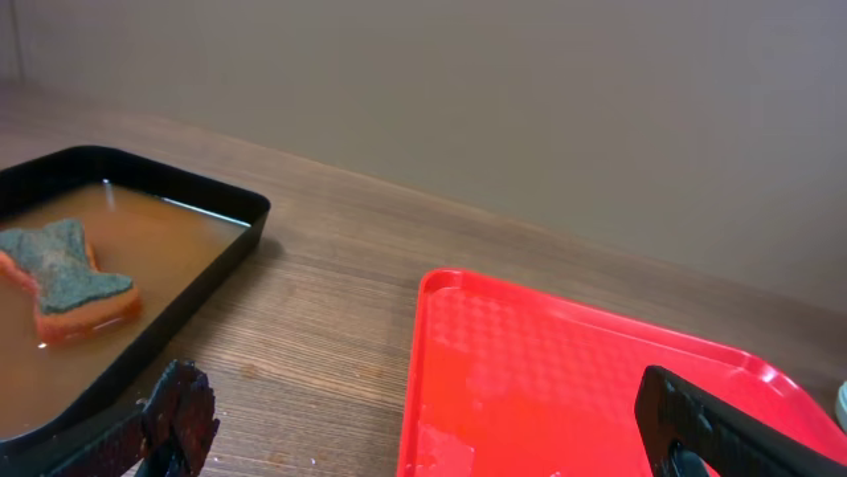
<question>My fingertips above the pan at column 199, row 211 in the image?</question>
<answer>No.</answer>
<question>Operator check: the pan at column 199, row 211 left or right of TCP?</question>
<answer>Left for the pan at column 199, row 211.</answer>
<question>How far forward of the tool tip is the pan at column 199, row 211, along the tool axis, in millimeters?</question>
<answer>Approx. 308 millimeters.</answer>
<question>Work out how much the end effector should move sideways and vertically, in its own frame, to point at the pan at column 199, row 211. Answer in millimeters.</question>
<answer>Shift 215 millimeters left and 83 millimeters down.</answer>
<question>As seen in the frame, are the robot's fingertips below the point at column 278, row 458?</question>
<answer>No.</answer>
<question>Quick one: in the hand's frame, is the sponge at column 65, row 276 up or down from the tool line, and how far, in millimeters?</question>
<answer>Move 65 millimeters down.</answer>
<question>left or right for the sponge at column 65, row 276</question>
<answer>Confirmed: left.</answer>
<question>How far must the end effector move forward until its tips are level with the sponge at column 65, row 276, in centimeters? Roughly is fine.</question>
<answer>Estimated 16 centimeters.</answer>
